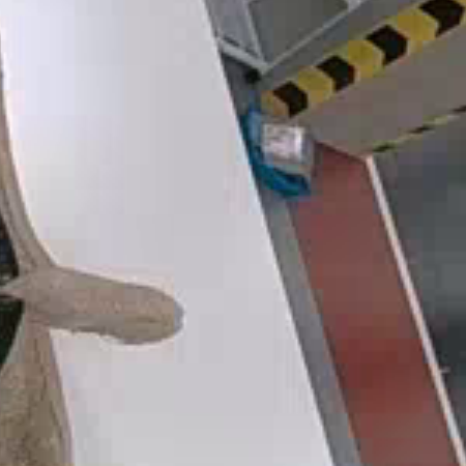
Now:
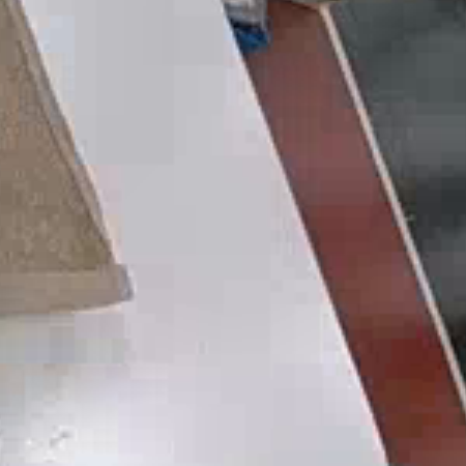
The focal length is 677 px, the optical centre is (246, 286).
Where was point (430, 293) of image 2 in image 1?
[461, 447]
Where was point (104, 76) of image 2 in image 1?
[136, 342]
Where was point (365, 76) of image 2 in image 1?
[405, 223]
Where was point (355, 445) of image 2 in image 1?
out of view
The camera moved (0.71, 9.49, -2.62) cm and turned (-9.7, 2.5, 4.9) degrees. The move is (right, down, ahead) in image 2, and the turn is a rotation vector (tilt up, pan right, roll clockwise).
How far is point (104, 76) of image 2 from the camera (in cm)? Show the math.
Same point in image 1: (136, 342)
Lens distortion: small
Without the rotation = (136, 342) rotated by (9.7, -2.5, -4.9) degrees = (106, 238)
Shift in y = 238 - 76 = 162 px
Pixels from centre = 238 - 286 = -48 px
Depth = (focal length × move down - pixels from centre × move ahead) / shift = (677 × 9.49 - (-48) × (-2.62)) / 162 = (6424.73 - 125.76) / 162 = 6298.97 / 162 = 38.9 cm
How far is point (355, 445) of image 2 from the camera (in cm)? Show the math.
Same point in image 1: out of view, so can't triangulate
Estimated depth ≈ 47.7 cm
